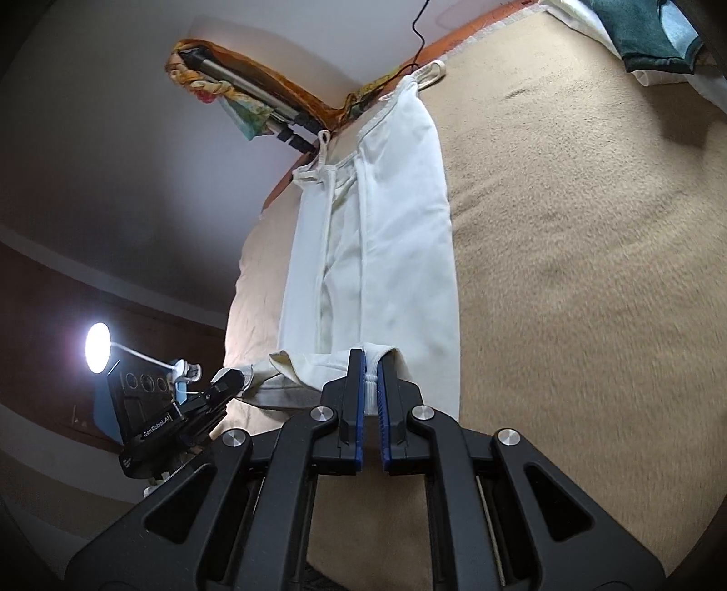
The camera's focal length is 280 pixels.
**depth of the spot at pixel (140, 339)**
130.3 cm

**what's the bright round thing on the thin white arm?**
a lamp

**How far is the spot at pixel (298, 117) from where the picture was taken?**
39.3 cm

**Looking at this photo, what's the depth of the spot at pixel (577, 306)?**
10.2 cm

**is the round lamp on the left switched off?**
no, it's lit

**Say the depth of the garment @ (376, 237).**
22.5 cm

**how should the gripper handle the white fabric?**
pinch it gently by an edge and lift slowly so it doesn't bunch up or snag.

